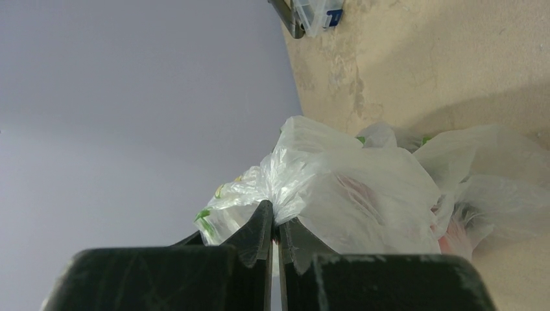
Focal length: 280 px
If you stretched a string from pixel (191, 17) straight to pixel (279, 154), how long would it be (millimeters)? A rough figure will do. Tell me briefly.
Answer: Approximately 704 mm.
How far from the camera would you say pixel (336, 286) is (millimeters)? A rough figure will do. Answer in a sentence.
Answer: It's 30 mm away.
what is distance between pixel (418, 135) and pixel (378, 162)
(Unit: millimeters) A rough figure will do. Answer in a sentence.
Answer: They're about 185 mm apart.
